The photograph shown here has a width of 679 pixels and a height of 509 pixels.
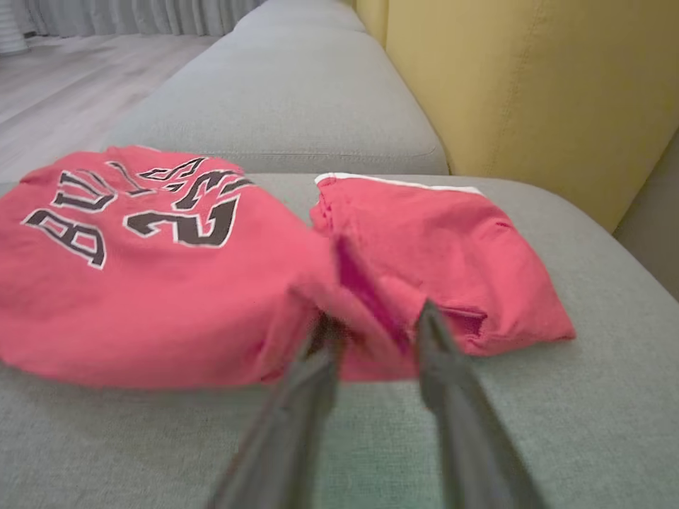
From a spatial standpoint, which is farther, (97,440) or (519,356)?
(519,356)

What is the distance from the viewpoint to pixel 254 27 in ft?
4.052

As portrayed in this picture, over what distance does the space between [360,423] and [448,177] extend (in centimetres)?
35.8

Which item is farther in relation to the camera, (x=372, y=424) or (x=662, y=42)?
(x=662, y=42)

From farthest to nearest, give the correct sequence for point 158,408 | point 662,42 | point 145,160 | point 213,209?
point 662,42, point 145,160, point 213,209, point 158,408

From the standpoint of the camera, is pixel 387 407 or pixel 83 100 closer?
pixel 387 407

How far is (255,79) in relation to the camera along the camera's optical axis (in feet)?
2.316

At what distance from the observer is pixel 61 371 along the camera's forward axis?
0.163 m

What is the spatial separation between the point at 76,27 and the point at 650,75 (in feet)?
13.013

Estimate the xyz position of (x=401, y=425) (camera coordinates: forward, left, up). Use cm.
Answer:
(17.6, -3.3, -9.1)

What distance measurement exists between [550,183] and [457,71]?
246 millimetres

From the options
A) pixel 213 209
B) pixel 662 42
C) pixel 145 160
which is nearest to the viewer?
pixel 213 209

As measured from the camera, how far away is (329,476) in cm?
15.9

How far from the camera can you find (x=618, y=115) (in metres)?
0.458

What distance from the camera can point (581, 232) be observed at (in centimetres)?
34.6

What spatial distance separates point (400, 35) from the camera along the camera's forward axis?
1090 mm

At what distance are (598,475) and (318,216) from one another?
0.757ft

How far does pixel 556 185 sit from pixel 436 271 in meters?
0.426

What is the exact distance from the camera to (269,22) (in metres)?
1.477

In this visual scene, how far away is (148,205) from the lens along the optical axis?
0.265 m

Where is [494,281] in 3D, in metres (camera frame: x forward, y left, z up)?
(0.224, -0.103, -0.018)

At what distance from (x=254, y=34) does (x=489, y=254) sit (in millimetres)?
1176

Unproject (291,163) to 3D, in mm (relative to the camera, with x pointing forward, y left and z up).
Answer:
(549, 72, 136)
